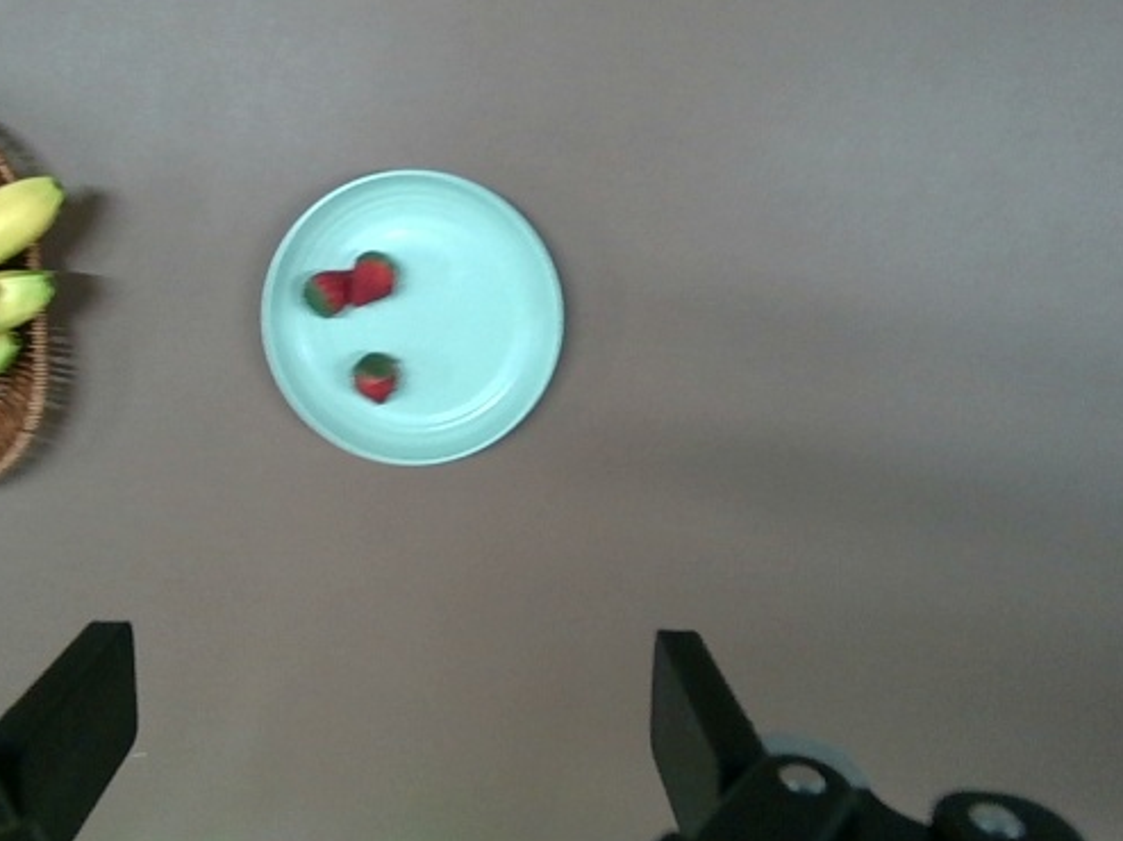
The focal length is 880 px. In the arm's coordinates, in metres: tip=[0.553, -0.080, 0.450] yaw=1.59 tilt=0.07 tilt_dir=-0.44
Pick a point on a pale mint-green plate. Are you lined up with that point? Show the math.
Pale mint-green plate: pixel (471, 321)
Spot straight below the gripper: (455, 341)
Error right in the image ~ 0.011 m
Error up in the image ~ 0.014 m
Image right, in the arm's axes = (cos(yaw), sin(yaw)) = (cos(1.59), sin(1.59)) = (-0.019, 1.000)
Image up, in the arm's axes = (-sin(yaw), cos(yaw)) = (-1.000, -0.019)
Move = error right * image right + error up * image up = 0.011 * (-0.019, 1.000) + 0.014 * (-1.000, -0.019) = (-0.014, 0.011) m
New position = tip + move = (0.553, -0.080) + (-0.014, 0.011) = (0.539, -0.069) m
Length of the move = sqrt((-0.014)**2 + 0.011**2) = 0.018 m
Lined up (within 0.02 m)? 0.018 < 0.02, so yes
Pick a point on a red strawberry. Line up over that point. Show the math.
Red strawberry: pixel (376, 373)
Spot straight below the gripper: (455, 341)
Error right in the image ~ -0.053 m
Error up in the image ~ -0.018 m
Image right, in the arm's axes = (cos(yaw), sin(yaw)) = (cos(1.59), sin(1.59)) = (-0.019, 1.000)
Image up, in the arm's axes = (-sin(yaw), cos(yaw)) = (-1.000, -0.019)
Move = error right * image right + error up * image up = -0.053 * (-0.019, 1.000) + (-0.018) * (-1.000, -0.019) = (0.019, -0.053) m
New position = tip + move = (0.553, -0.080) + (0.019, -0.053) = (0.572, -0.133) m
Length of the move = sqrt(0.019**2 + (-0.053)**2) = 0.056 m
Lined up before the move (within 0.02 m)? 0.056 >= 0.02, so no
